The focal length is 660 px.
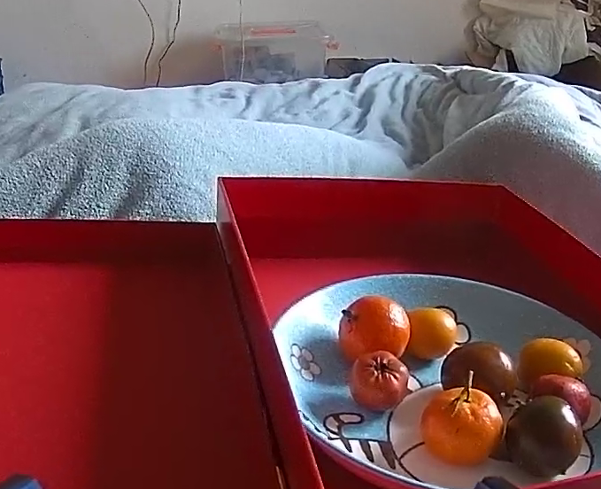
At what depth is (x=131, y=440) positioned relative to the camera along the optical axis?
30.2cm

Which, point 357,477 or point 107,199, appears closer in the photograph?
point 357,477

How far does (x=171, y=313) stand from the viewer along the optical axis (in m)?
0.407

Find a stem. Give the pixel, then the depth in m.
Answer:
(469, 384), 0.299 m

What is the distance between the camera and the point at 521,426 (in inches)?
11.28

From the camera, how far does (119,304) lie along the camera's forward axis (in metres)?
0.411

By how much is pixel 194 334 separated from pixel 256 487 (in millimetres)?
128

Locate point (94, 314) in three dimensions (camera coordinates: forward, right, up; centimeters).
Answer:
(39.6, -12.8, -4.2)

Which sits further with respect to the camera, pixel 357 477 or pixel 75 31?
pixel 75 31

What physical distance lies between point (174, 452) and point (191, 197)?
10.56 inches

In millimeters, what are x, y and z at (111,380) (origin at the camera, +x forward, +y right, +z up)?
(342, -102, -72)

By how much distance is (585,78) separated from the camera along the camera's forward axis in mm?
2188

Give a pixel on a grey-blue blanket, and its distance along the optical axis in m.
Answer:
(172, 145), 0.540 m

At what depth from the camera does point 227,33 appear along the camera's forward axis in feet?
6.341

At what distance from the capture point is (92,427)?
0.306 m

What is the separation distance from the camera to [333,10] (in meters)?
2.155

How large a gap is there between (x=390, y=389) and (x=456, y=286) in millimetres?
123

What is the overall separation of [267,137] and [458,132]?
0.363 metres

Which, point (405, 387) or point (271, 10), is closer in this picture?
point (405, 387)
